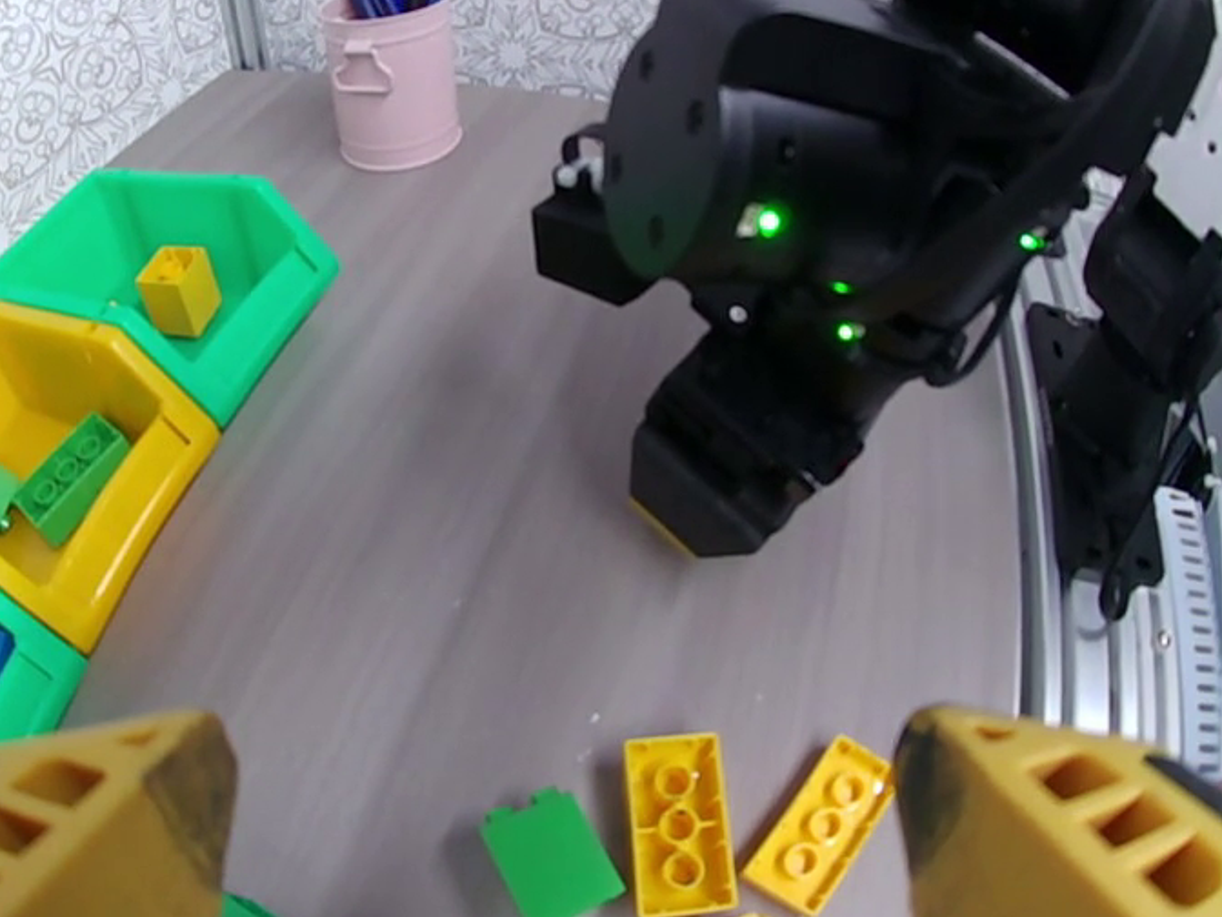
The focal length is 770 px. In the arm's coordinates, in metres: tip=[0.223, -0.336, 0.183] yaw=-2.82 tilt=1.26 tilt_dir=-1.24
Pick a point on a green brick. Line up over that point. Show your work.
Green brick: at (550, 857)
Going straight down, the gripper lands at: (564, 892)
Offset right in the picture ~ -0.004 m
Offset up in the picture ~ 0.012 m
Picture right, in the arm's axes = (cos(yaw), sin(yaw)) = (cos(-2.82), sin(-2.82)) = (-0.949, -0.316)
Picture up, in the arm's axes = (-sin(yaw), cos(yaw)) = (0.316, -0.949)
Move = offset right * picture right + offset up * picture up = -0.004 * (-0.949, -0.316) + 0.012 * (0.316, -0.949) = (0.008, -0.010) m
New position = tip + move = (0.223, -0.336) + (0.008, -0.010) = (0.231, -0.346) m
Distance to move = sqrt(0.008**2 + (-0.010)**2) = 0.013 m
Lined up to begin with (within 0.02 m)? 0.013 < 0.02, so yes
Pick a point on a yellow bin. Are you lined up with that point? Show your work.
Yellow bin: at (0, 384)
Going straight down, the gripper lands at: (564, 892)
Offset right in the picture ~ -0.317 m
Offset up in the picture ~ 0.218 m
Picture right, in the arm's axes = (cos(yaw), sin(yaw)) = (cos(-2.82), sin(-2.82)) = (-0.949, -0.316)
Picture up, in the arm's axes = (-sin(yaw), cos(yaw)) = (0.316, -0.949)
Move = offset right * picture right + offset up * picture up = -0.317 * (-0.949, -0.316) + 0.218 * (0.316, -0.949) = (0.370, -0.107) m
New position = tip + move = (0.223, -0.336) + (0.370, -0.107) = (0.593, -0.443) m
Distance to move = sqrt(0.370**2 + (-0.107)**2) = 0.385 m
Lined up (within 0.02 m)? 0.385 >= 0.02, so no
